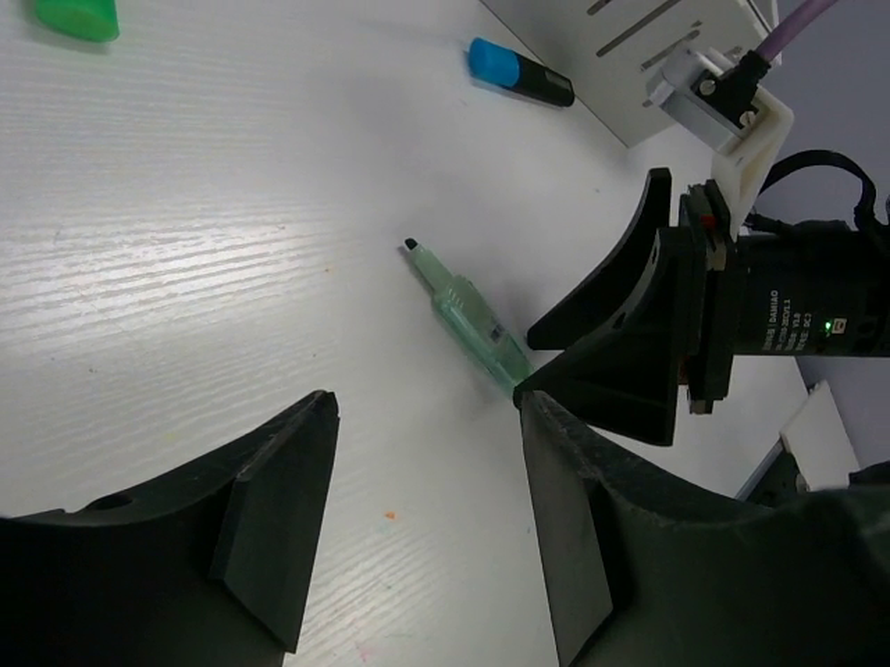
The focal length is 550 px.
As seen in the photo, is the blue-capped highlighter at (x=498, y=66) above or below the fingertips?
above
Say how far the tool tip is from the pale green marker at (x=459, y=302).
approximately 14.6 centimeters
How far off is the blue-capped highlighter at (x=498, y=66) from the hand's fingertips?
approximately 28.8 centimeters
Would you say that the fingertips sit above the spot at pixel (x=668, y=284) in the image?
no
